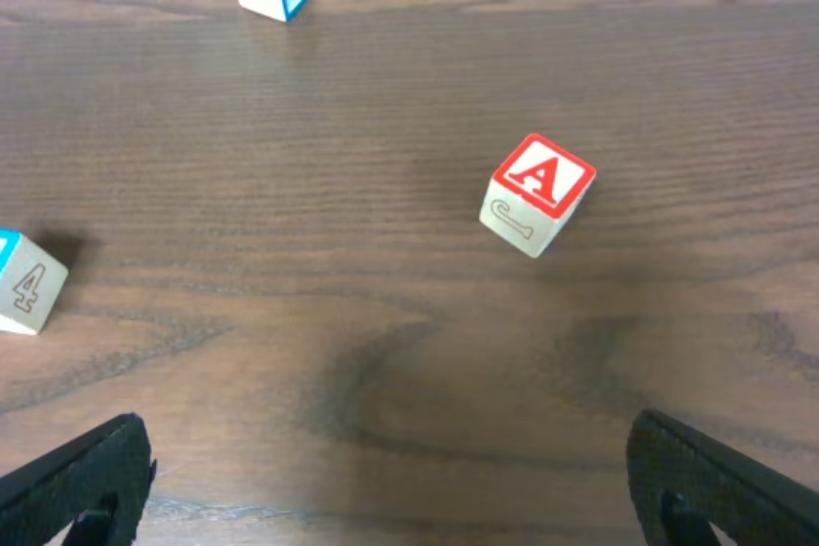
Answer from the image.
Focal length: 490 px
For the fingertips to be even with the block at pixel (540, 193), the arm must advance 0.103 meters.
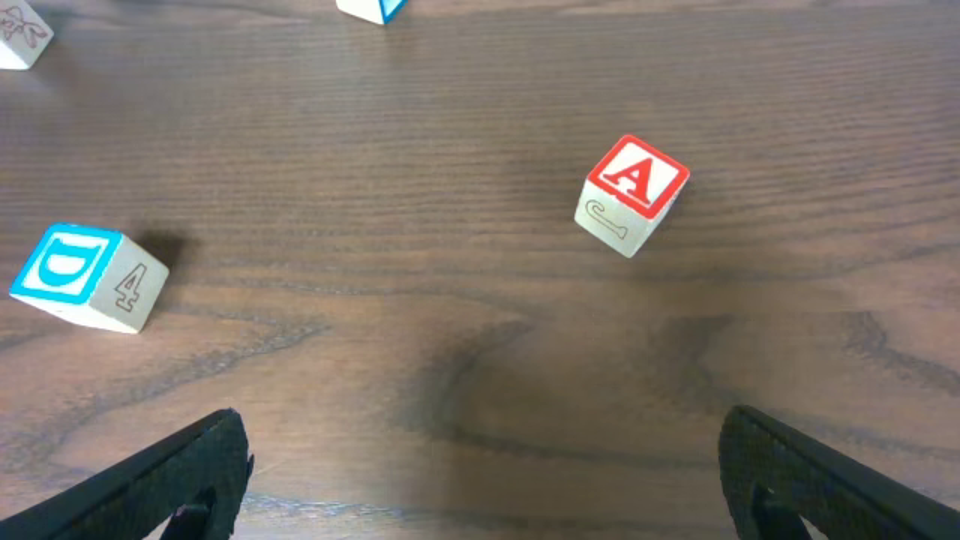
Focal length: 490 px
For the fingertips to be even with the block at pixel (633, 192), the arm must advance 0.103 meters.
